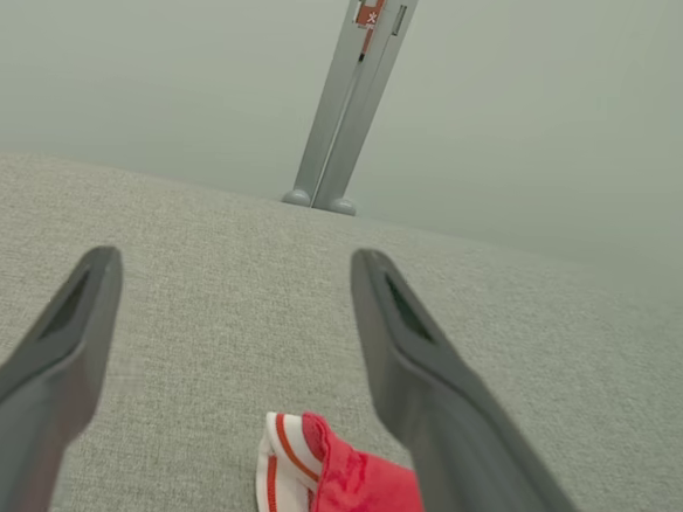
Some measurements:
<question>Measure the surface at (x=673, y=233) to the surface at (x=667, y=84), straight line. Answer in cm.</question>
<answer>approx. 23.4 centimeters</answer>
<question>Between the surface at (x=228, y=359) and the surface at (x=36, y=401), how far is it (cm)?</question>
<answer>approx. 22.7 centimeters</answer>
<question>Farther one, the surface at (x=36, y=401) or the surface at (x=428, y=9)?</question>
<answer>the surface at (x=428, y=9)</answer>
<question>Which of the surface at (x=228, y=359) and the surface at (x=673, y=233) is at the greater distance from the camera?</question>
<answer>the surface at (x=673, y=233)</answer>
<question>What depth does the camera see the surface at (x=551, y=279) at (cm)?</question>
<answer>approx. 50.4 centimeters</answer>
